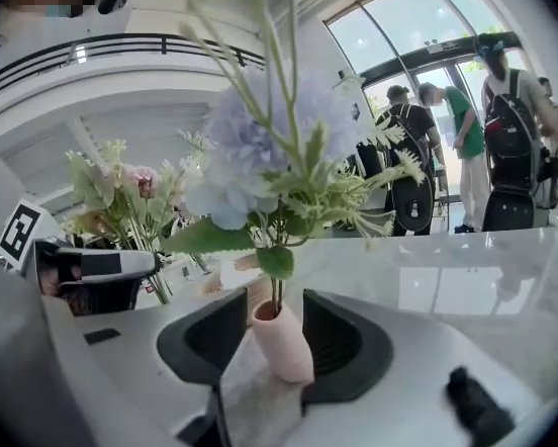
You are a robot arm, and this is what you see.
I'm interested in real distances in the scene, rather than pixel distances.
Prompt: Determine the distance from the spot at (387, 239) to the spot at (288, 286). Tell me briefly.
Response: Around 387 mm.

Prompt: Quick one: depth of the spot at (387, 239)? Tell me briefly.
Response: Estimated at 485 mm.

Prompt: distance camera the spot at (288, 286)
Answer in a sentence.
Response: The spot at (288, 286) sits about 400 mm away.

